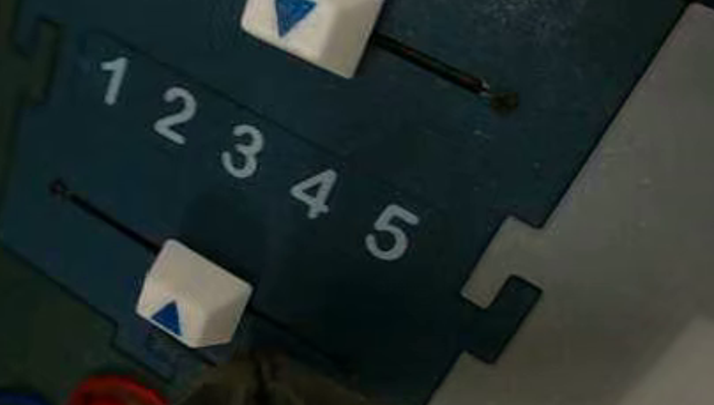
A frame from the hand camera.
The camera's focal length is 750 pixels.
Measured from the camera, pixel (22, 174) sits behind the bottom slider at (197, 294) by 2.1 centimeters.
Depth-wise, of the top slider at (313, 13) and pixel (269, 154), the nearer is the top slider at (313, 13).
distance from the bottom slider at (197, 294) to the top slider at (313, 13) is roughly 5.3 centimeters
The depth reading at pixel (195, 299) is 13.1 centimeters.
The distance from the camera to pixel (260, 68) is 13.0 centimeters.
